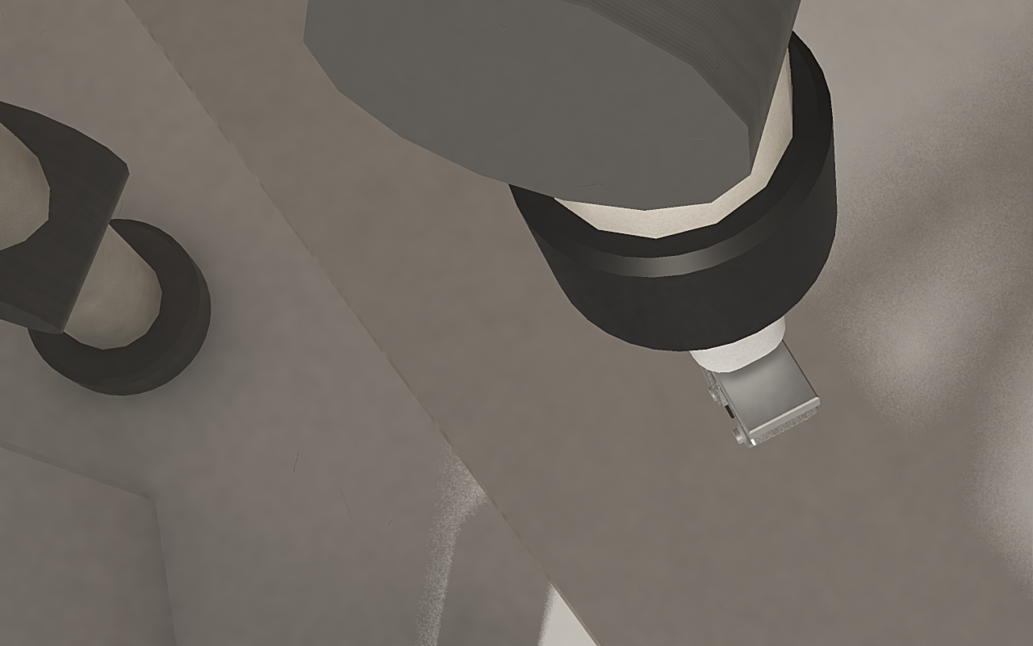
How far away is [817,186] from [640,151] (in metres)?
0.074

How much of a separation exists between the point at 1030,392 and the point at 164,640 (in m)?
1.129

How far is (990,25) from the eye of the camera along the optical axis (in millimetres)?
1552

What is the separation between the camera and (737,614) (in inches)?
53.95

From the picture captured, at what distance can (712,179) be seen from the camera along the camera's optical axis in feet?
0.646

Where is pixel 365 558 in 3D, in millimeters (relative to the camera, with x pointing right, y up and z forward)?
(-85, -132, 680)

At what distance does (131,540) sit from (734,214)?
1.525ft

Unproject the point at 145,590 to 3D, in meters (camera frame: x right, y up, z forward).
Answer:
(-0.193, -0.140, 0.630)

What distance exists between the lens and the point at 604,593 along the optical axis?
1374 millimetres

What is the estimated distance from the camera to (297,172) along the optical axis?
1.490 metres

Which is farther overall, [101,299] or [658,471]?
[658,471]

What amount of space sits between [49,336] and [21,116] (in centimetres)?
18.9

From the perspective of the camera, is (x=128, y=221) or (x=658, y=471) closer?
(x=128, y=221)

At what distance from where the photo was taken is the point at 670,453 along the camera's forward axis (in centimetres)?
141.3

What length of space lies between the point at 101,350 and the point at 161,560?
0.399ft

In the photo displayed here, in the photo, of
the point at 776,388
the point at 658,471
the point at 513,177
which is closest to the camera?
the point at 513,177

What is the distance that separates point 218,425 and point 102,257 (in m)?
0.150

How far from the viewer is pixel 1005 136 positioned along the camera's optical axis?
1.515 meters

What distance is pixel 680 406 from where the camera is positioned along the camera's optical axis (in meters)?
1.427

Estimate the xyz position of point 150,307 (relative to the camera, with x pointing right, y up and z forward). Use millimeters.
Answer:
(-200, 9, 660)

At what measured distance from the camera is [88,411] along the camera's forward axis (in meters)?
0.697

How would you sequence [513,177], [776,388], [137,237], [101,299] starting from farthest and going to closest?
[137,237], [101,299], [776,388], [513,177]
